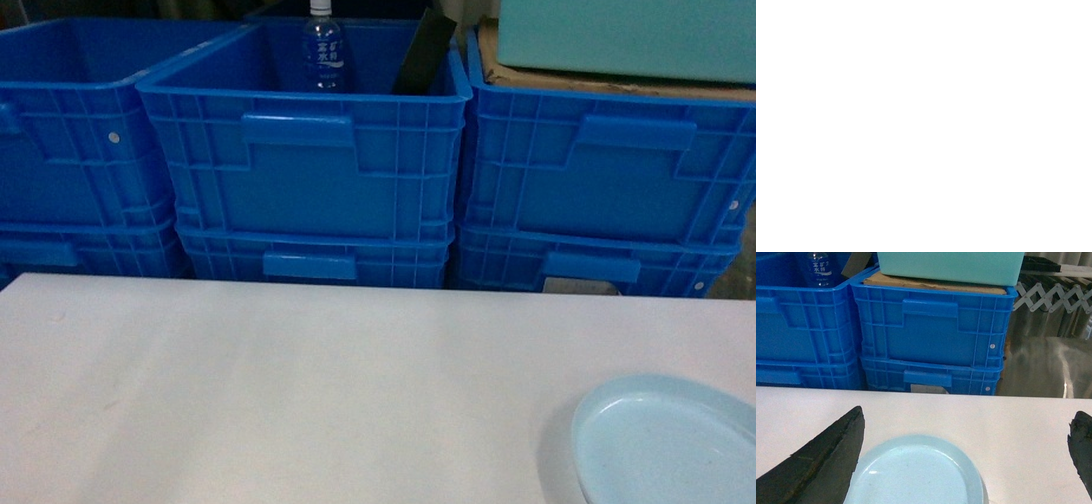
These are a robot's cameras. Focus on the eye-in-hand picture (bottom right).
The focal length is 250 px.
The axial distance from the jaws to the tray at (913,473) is 15.1 cm.
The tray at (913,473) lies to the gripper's left.
